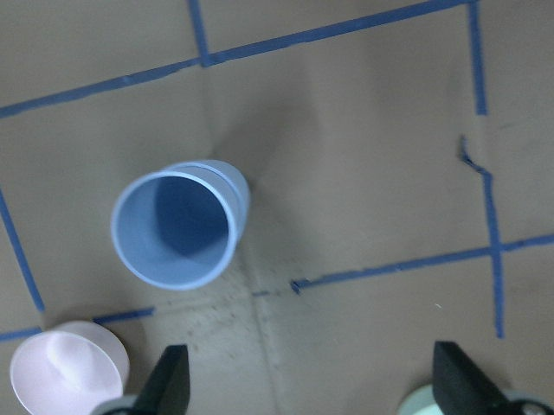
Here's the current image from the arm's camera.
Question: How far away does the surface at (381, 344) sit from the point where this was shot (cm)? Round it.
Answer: Close to 43 centimeters.

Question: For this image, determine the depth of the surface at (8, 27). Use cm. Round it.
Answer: Close to 37 centimeters.

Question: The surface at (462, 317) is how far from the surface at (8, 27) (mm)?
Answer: Close to 533 millimeters.

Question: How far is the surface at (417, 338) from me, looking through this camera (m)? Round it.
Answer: 0.43 meters or so.

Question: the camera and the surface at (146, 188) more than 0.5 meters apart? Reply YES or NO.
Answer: NO.

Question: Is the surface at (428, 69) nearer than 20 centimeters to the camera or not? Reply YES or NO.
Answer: NO.

